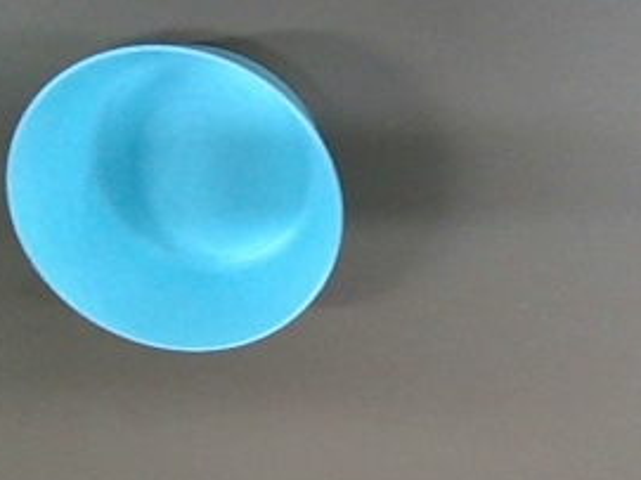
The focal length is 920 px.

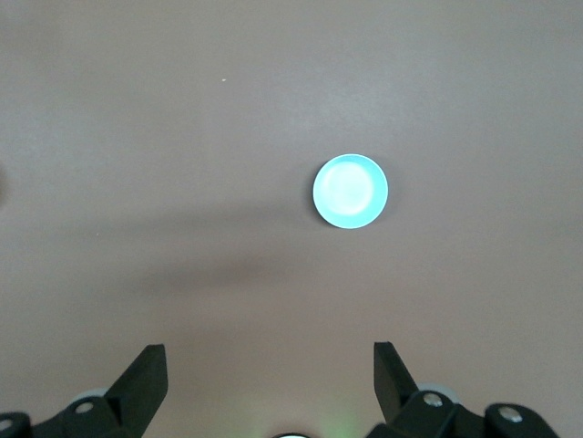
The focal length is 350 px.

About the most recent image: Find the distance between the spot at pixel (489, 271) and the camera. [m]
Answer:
0.632 metres.
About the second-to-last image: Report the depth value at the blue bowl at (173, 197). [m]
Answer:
0.385 metres.
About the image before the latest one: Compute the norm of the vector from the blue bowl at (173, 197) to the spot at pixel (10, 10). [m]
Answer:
0.092 metres.
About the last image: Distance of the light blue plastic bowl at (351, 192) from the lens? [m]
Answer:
0.602 metres.
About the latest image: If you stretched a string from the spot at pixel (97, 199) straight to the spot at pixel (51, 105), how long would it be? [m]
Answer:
0.167 metres.
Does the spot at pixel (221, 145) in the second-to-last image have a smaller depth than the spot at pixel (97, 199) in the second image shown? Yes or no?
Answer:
Yes.
